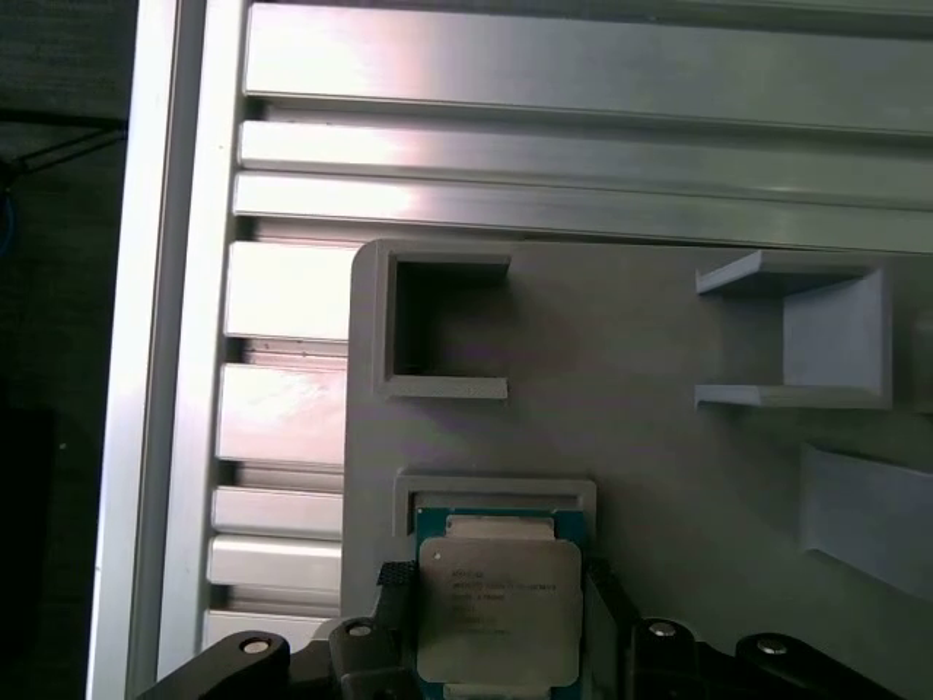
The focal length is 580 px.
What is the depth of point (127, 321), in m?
0.19
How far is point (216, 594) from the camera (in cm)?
18.7
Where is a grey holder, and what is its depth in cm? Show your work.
Pixel: (834, 299)
Opposite edges: (793, 406), (795, 260)
Size in the image = sqrt((795 - 793)**2 + (406 - 260)**2) = 146 px
Physical size ~ 3.6 cm
Distance = focal length * physical size / size in the image = 580 * 3.6 / 146 = 14.3 cm
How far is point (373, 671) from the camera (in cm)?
9.6
